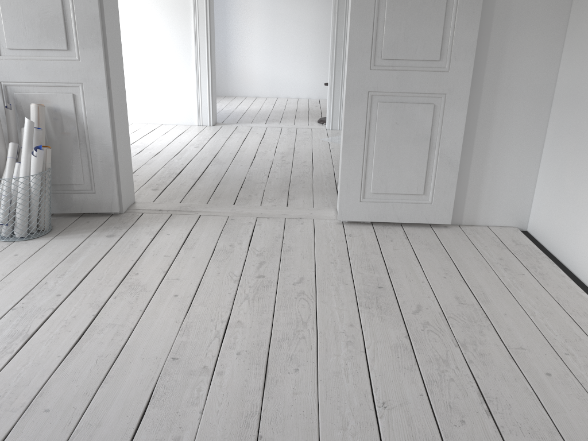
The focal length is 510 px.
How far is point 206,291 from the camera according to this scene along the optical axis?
86.7 inches

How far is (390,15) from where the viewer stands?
2.61 m

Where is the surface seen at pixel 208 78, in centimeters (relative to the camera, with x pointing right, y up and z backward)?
(-96, 158, -575)

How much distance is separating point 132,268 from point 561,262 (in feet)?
7.09

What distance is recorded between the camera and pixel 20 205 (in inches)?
104

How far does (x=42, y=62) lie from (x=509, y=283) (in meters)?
2.61

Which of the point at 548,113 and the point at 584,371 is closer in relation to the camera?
the point at 584,371

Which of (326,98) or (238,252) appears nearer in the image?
(238,252)

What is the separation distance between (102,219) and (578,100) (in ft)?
8.69

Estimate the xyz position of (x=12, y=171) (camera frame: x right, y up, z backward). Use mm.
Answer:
(-1468, 247, -2654)

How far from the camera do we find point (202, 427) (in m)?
1.45

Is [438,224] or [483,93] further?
[438,224]

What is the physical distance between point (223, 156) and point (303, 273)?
240cm

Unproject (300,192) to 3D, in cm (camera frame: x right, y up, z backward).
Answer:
(5, 19, -359)

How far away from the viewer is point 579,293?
89.9 inches

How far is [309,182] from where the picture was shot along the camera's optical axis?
3.82m

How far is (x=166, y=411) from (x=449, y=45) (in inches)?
87.1

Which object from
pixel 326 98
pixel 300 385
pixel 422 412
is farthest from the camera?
pixel 326 98

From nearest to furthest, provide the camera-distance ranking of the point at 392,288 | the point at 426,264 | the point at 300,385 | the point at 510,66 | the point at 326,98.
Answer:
1. the point at 300,385
2. the point at 392,288
3. the point at 426,264
4. the point at 510,66
5. the point at 326,98

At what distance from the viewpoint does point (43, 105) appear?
8.93 feet

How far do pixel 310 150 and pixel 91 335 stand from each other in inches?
129

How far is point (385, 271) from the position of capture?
7.99 ft

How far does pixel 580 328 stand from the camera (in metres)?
2.00
